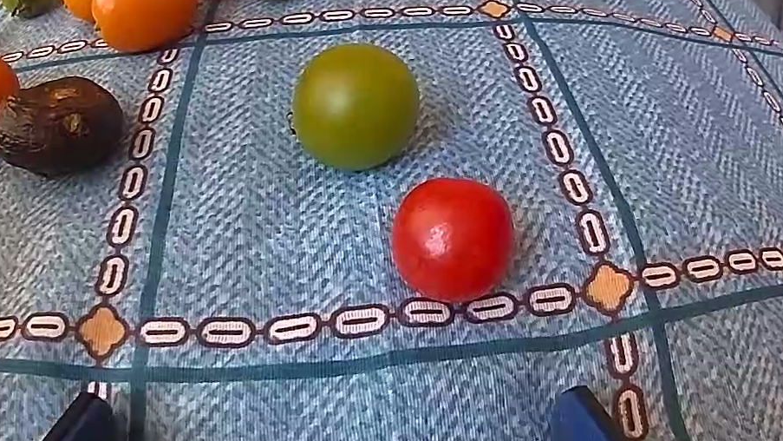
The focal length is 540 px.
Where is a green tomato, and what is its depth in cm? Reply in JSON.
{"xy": [354, 95], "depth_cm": 12.8}
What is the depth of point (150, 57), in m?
0.183
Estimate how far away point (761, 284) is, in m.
0.115
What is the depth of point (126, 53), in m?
0.186
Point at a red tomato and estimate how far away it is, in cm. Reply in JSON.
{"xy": [455, 233], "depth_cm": 10.9}
